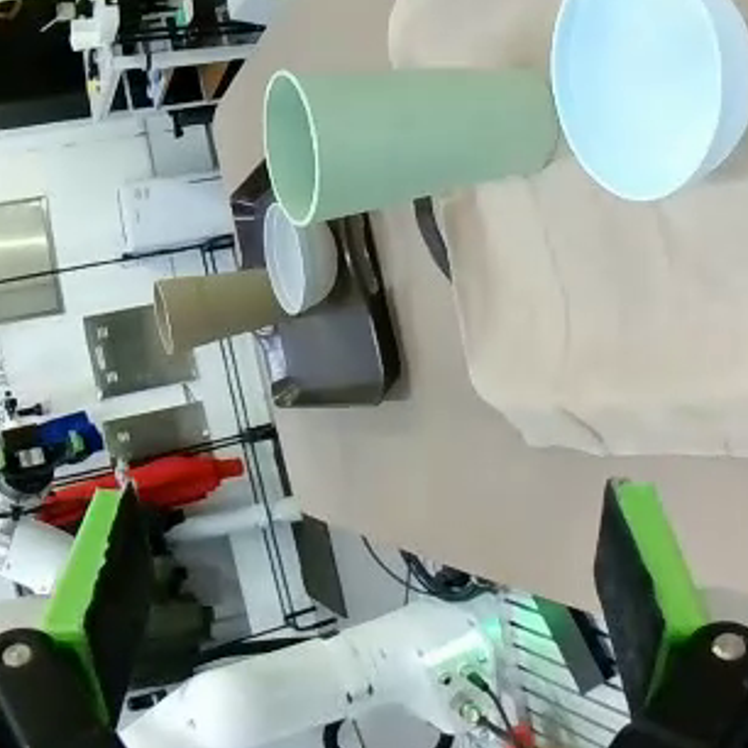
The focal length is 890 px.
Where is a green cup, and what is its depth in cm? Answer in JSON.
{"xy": [358, 143], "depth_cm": 44.9}
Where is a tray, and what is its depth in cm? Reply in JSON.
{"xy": [336, 350], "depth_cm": 94.0}
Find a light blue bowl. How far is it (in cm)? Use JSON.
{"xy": [651, 45], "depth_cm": 36.7}
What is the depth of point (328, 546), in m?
4.733
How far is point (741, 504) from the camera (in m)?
0.429
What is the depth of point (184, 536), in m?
4.607
